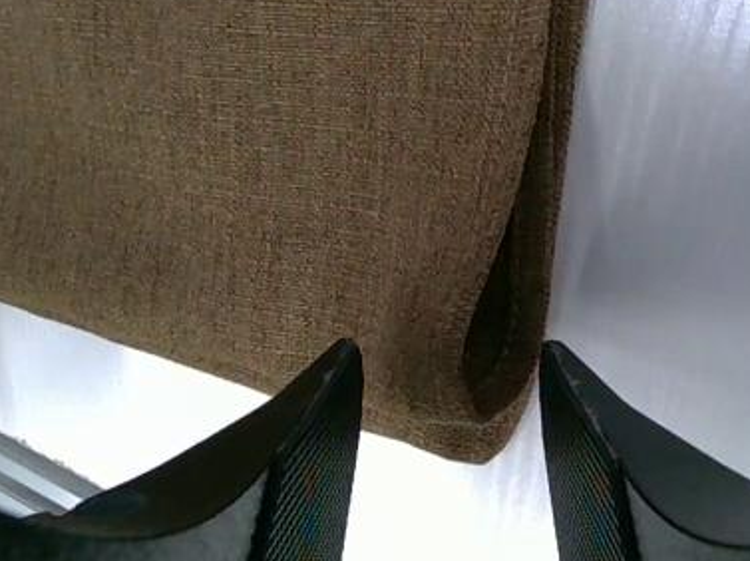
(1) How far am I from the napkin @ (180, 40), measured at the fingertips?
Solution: approx 0.093m
